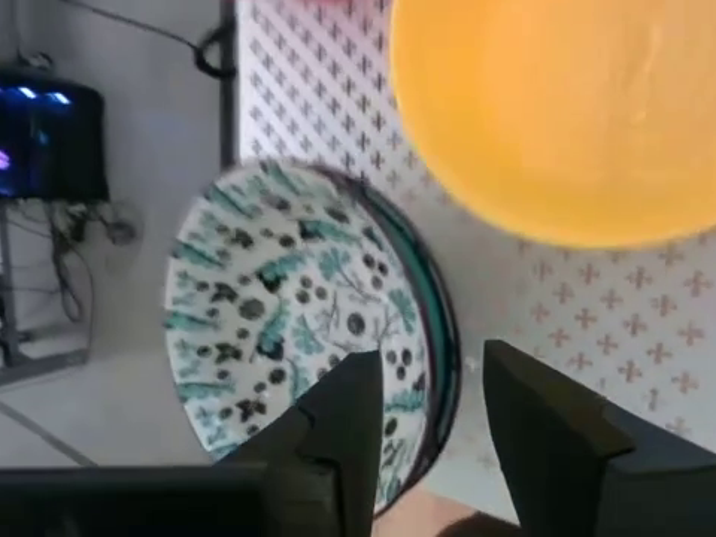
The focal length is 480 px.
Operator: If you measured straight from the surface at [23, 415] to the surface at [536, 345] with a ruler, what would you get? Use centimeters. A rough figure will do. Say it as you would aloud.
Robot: three hundred forty-seven centimetres
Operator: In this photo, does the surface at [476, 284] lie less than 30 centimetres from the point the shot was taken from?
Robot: yes
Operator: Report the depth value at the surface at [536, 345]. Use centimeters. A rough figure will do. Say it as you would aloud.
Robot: eighteen centimetres
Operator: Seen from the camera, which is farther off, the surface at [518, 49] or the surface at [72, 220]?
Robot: the surface at [72, 220]
